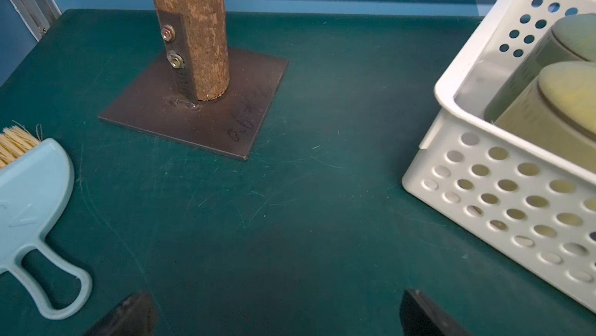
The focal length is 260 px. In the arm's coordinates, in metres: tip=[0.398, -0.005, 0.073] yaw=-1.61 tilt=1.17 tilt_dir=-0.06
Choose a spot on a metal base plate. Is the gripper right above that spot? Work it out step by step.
Metal base plate: pixel (194, 107)
Going straight down, the gripper lands at: (274, 324)
Offset right in the picture ~ -0.075 m
Offset up in the picture ~ 0.156 m
Picture right, in the arm's axes = (cos(yaw), sin(yaw)) = (cos(-1.61), sin(-1.61)) = (-0.039, -0.999)
Picture up, in the arm's axes = (-sin(yaw), cos(yaw)) = (0.999, -0.039)
Move = offset right * picture right + offset up * picture up = -0.075 * (-0.039, -0.999) + 0.156 * (0.999, -0.039) = (0.159, 0.069) m
New position = tip + move = (0.398, -0.005) + (0.159, 0.069) = (0.557, 0.064) m
Distance to move = sqrt(0.159**2 + 0.069**2) = 0.173 m
Lined up (within 0.02 m)? 0.173 >= 0.02, so no
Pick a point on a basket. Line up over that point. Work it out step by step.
Basket: pixel (513, 202)
Going straight down, the gripper lands at: (274, 324)
Offset right in the picture ~ 0.135 m
Offset up in the picture ~ 0.050 m
Picture right, in the arm's axes = (cos(yaw), sin(yaw)) = (cos(-1.61), sin(-1.61)) = (-0.039, -0.999)
Picture up, in the arm's axes = (-sin(yaw), cos(yaw)) = (0.999, -0.039)
Move = offset right * picture right + offset up * picture up = 0.135 * (-0.039, -0.999) + 0.050 * (0.999, -0.039) = (0.045, -0.137) m
New position = tip + move = (0.398, -0.005) + (0.045, -0.137) = (0.443, -0.142) m
Distance to move = sqrt(0.045**2 + (-0.137)**2) = 0.144 m
Lined up already (within 0.02 m)? 0.144 >= 0.02, so no
